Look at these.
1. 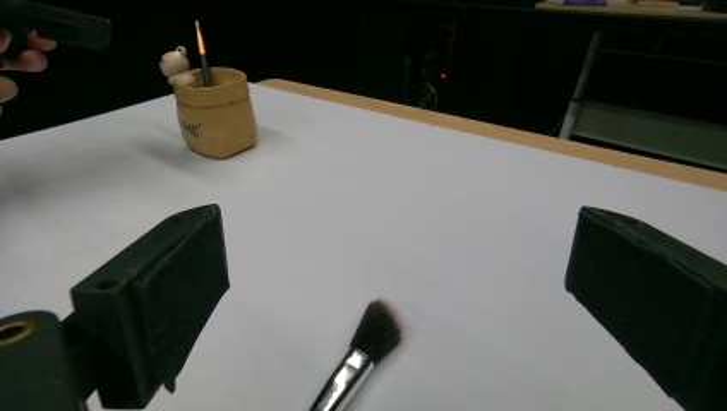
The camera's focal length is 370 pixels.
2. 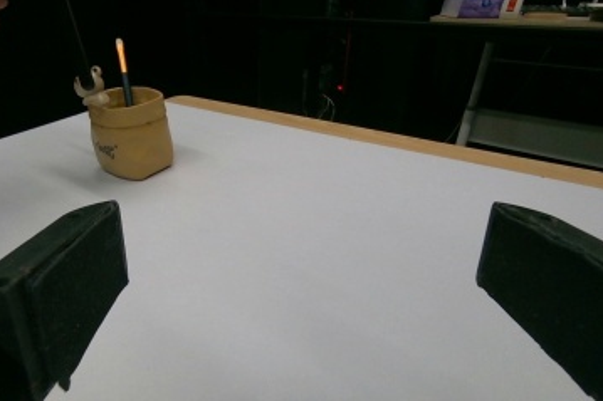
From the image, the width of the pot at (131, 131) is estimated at 7.5 cm.
